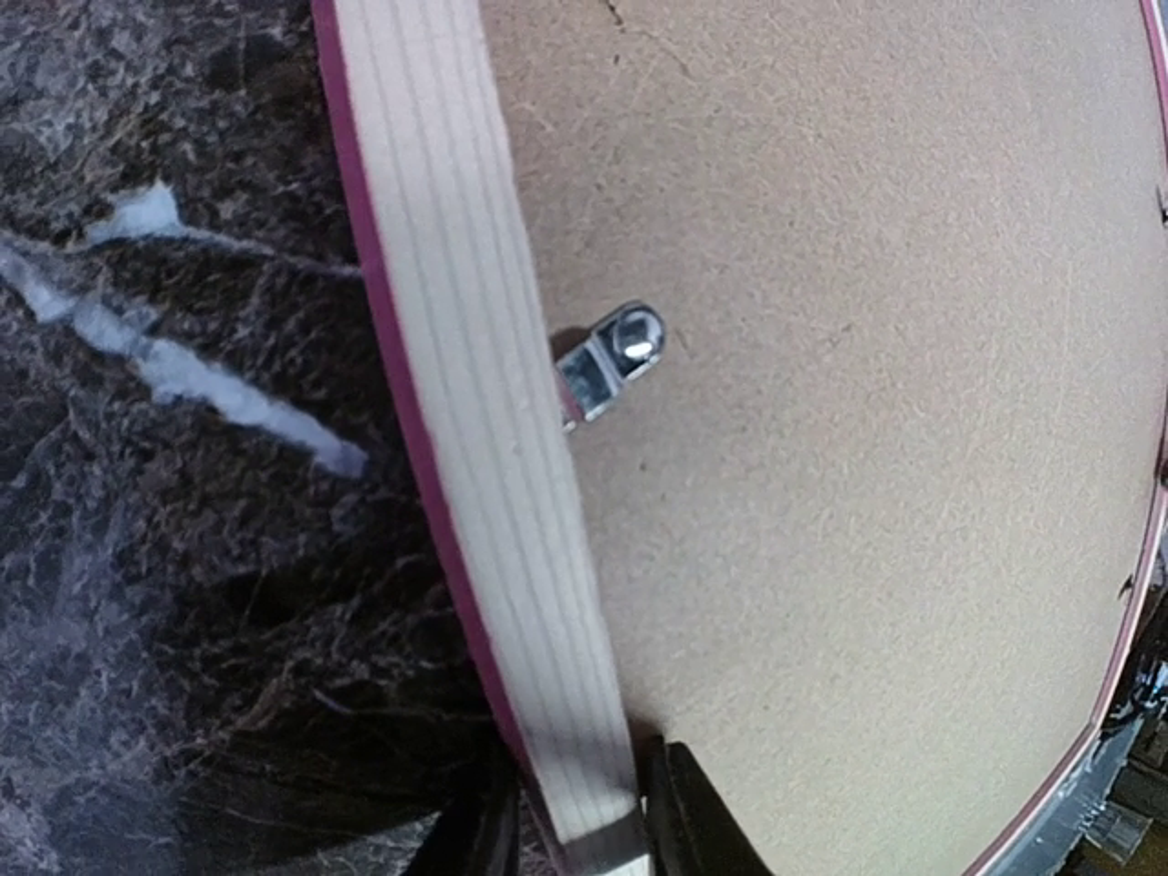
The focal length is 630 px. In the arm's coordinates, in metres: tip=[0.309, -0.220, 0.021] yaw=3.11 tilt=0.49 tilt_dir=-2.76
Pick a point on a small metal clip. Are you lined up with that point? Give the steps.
Small metal clip: at (623, 345)
Spot straight below the gripper: (582, 772)
Gap right in the image ≈ 0.006 m
Gap up in the image ≈ 0.067 m
Image right, in the arm's axes = (cos(yaw), sin(yaw)) = (cos(3.11), sin(3.11)) = (-1.000, 0.032)
Image up, in the arm's axes = (-sin(yaw), cos(yaw)) = (-0.032, -1.000)
Move = gap right × image right + gap up × image up = 0.006 × (-1.000, 0.032) + 0.067 × (-0.032, -1.000) = (-0.008, -0.067) m
New position = tip + move = (0.309, -0.220) + (-0.008, -0.067) = (0.301, -0.287) m
Length of the move = √((-0.008)² + (-0.067)²) = 0.067 m
Lined up (within 0.02 m)? 0.067 ≥ 0.02, so no
